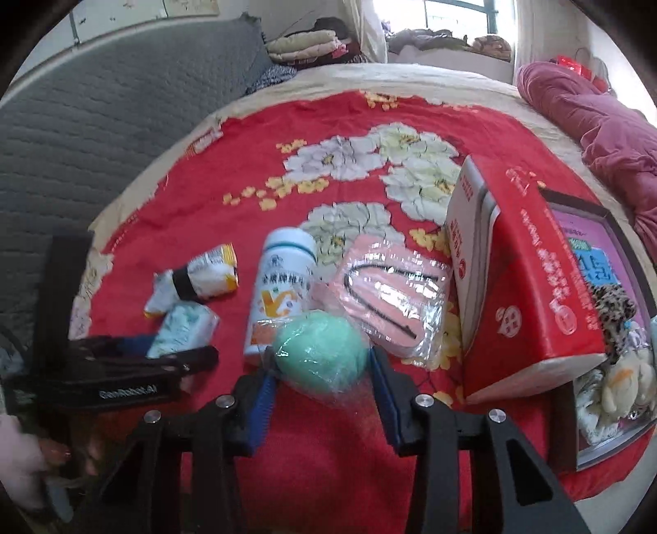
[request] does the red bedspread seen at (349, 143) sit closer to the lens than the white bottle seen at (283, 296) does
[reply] No
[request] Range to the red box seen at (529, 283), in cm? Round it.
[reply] 10 cm
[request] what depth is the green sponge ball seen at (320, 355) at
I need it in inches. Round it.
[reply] 4 in
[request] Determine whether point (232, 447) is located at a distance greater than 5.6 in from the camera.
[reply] No
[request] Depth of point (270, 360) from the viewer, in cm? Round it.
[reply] 10 cm
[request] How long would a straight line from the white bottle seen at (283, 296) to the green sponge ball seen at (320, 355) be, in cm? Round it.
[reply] 8 cm
